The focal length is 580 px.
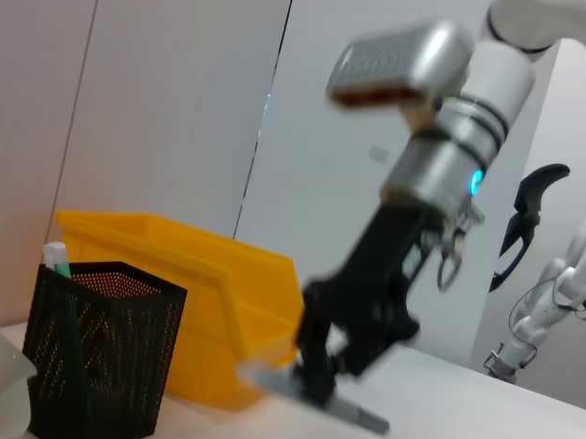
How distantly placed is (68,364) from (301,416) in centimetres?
22.5

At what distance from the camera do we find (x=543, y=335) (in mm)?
1813

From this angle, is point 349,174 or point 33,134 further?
point 349,174

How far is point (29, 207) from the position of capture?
54.0cm

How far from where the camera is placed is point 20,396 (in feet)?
1.07

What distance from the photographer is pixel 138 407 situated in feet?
1.31

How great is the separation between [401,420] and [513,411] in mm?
187

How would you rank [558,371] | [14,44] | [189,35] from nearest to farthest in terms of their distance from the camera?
[14,44], [189,35], [558,371]

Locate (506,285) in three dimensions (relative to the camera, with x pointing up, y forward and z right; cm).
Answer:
(-27.6, 242.6, 88.7)

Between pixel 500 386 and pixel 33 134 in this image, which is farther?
pixel 500 386

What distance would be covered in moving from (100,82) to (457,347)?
607 millimetres

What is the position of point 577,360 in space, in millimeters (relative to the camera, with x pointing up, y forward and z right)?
(-549, 2273, 1104)

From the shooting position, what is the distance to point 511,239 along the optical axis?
2.15 m

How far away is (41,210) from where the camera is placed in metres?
0.56

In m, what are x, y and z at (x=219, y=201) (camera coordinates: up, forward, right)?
(0.028, 0.883, -0.113)

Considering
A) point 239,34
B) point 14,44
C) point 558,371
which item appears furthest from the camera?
point 558,371

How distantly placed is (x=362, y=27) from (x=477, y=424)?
0.59m

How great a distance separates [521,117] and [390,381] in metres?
0.43

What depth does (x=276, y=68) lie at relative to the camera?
0.93m

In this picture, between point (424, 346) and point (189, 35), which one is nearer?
point (189, 35)

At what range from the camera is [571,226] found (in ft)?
7.76

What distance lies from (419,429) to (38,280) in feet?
1.22

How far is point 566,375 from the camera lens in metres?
2.28
